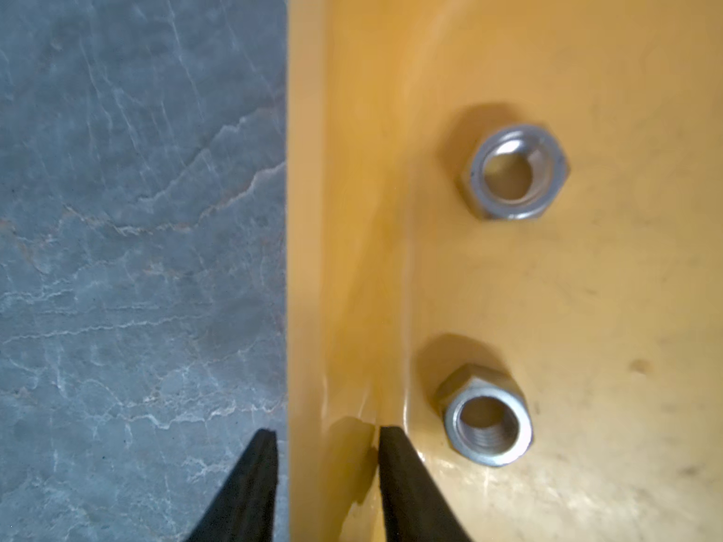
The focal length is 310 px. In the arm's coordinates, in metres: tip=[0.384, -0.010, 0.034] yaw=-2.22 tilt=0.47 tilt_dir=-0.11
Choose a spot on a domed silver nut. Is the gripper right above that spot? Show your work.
Domed silver nut: at (481, 397)
Going straight down, the gripper lands at: (321, 448)
Gap right in the picture ≈ 0.049 m
Gap up in the picture ≈ 0.012 m
Picture right, in the arm's axes = (cos(yaw), sin(yaw)) = (cos(-2.22), sin(-2.22)) = (-0.605, -0.797)
Picture up, in the arm's axes = (-sin(yaw), cos(yaw)) = (0.797, -0.605)
Move = gap right * picture right + gap up * picture up = 0.049 * (-0.605, -0.797) + 0.012 * (0.797, -0.605) = (-0.020, -0.046) m
Target = tip + move = (0.384, -0.010) + (-0.020, -0.046) = (0.364, -0.056) m
Length of the move = sqrt((-0.020)^2 + (-0.046)^2) = 0.050 m
Lined up (within 0.02 m)? 0.050 >= 0.02, so no
